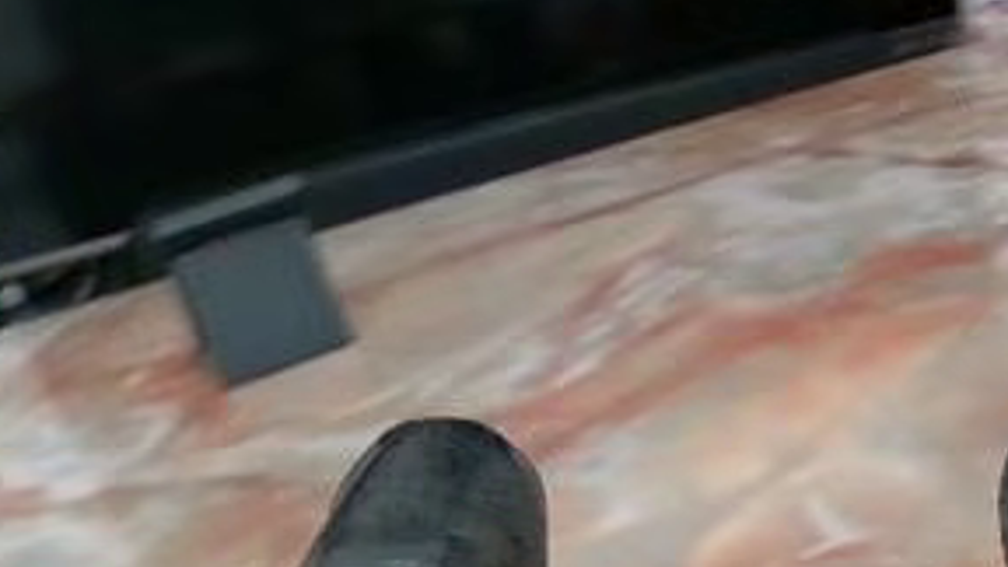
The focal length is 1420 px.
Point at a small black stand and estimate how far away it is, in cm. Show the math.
Location: (236, 250)
Edges: (216, 200), (274, 373)
Size in the image = √((274 − 216)² + (373 − 200)²) = 182 px
True size ≈ 8.4 cm
Depth = focal length × true size ÷ size in the image = 1420 × 8.4 ÷ 182 = 65.5 cm
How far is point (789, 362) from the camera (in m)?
0.53
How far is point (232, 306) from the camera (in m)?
0.65
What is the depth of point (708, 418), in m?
0.50
